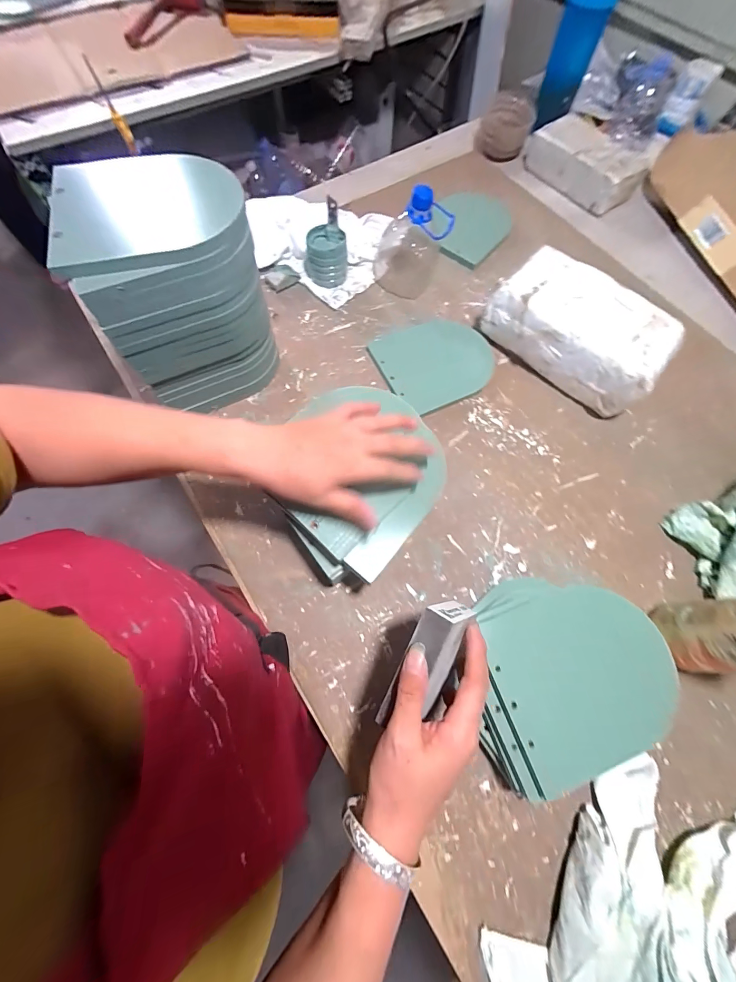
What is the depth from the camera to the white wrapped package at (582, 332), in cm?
51.3
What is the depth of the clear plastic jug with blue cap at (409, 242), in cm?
56.1
